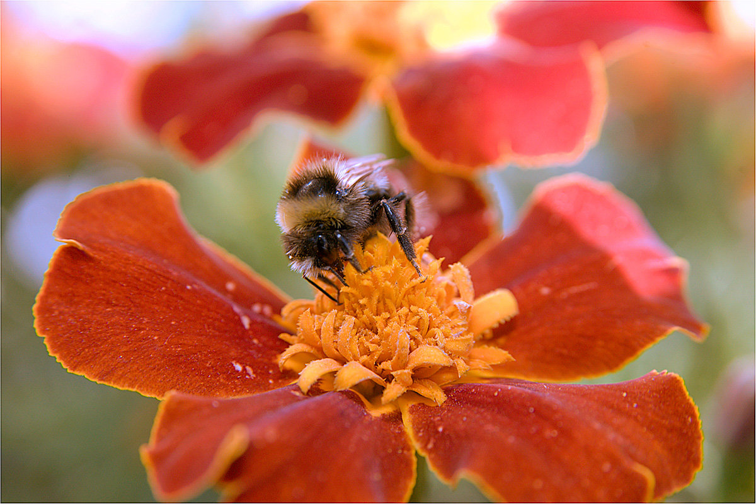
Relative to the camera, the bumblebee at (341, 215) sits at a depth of 7.4 cm.
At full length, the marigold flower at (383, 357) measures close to 4.6 cm.
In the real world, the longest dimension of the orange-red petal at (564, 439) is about 1.9 cm.
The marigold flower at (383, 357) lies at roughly 7.2 cm from the camera.
